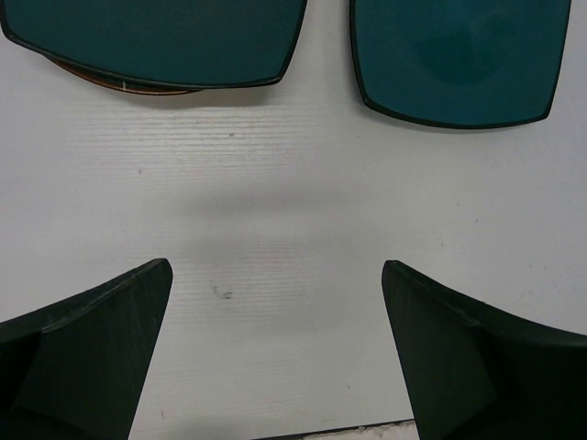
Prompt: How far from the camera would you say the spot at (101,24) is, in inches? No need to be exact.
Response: Depth: 8 inches.

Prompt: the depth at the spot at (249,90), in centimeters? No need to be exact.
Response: Around 27 centimeters.

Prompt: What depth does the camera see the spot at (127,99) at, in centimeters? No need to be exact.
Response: I'd say 26 centimeters.

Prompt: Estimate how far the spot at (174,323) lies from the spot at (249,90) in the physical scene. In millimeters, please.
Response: They're about 195 millimeters apart.

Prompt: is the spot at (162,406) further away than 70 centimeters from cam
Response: No

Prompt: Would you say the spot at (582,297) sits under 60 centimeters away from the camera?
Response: Yes

